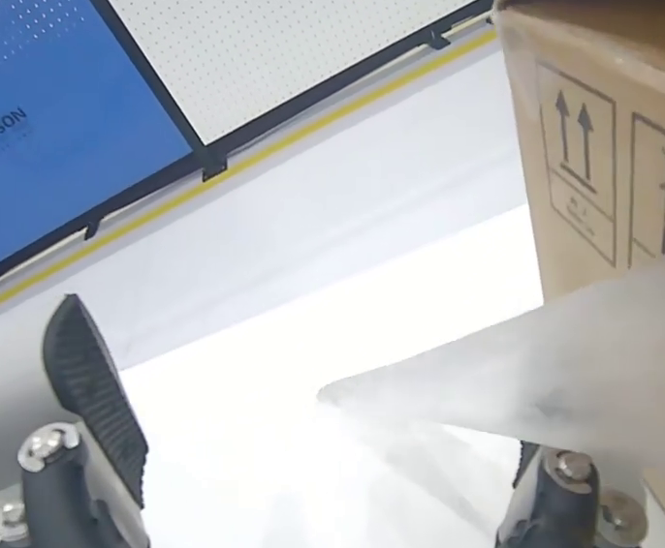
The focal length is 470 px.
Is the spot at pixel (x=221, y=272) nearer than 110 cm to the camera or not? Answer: No.
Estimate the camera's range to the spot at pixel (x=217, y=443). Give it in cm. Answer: Around 27.4 cm.
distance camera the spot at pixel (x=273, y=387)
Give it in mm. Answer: 288 mm from the camera.
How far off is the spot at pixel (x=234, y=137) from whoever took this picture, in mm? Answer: Close to 2195 mm.
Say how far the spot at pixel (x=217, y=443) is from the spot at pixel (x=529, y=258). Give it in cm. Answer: Around 21.8 cm.
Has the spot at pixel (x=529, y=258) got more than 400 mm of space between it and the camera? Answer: No.
